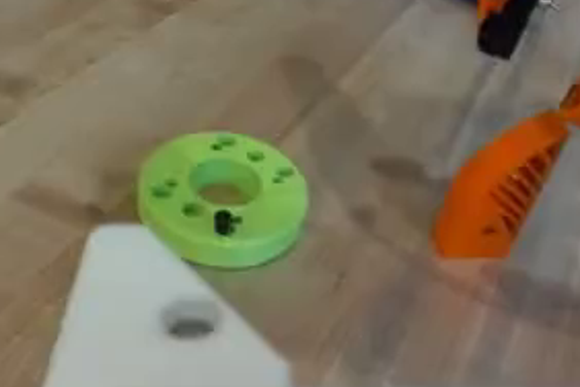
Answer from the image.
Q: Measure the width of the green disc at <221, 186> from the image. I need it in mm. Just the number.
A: 86
